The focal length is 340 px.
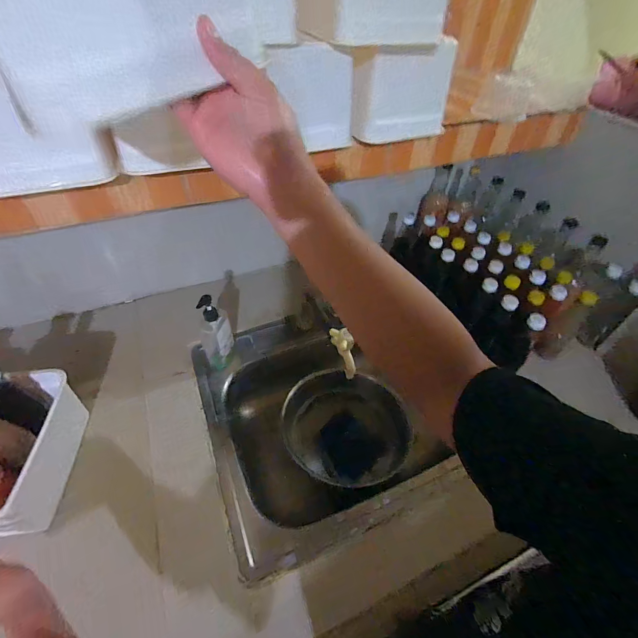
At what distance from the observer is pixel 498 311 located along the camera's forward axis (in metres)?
0.762

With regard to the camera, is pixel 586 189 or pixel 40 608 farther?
pixel 586 189

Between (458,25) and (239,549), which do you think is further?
(458,25)

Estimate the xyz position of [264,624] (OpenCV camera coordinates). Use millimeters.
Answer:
(-80, 453, 500)

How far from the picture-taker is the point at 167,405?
29.42 inches

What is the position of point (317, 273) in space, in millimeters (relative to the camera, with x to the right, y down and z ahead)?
(-1, -42, 308)

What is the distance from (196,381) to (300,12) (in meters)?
0.710

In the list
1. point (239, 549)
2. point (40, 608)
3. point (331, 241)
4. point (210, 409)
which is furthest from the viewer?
point (210, 409)

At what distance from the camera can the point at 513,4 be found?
93.7 centimetres

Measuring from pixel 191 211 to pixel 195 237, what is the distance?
0.073 m

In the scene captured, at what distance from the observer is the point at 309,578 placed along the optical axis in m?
0.548

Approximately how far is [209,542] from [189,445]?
18.6cm

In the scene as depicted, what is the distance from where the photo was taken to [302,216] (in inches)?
11.12

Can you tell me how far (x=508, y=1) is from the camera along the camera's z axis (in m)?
0.933

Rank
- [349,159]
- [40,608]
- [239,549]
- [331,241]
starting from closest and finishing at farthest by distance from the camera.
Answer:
[331,241] < [40,608] < [239,549] < [349,159]

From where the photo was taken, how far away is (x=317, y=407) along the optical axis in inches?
33.44

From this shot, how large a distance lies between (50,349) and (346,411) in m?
0.758

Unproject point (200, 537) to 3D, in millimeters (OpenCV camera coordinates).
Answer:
(-204, 375, 579)

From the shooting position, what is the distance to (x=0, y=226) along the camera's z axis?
1.650 ft

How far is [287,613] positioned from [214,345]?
507mm

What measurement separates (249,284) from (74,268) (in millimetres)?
462

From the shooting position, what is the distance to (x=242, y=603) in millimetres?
519

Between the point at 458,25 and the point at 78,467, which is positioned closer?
the point at 78,467
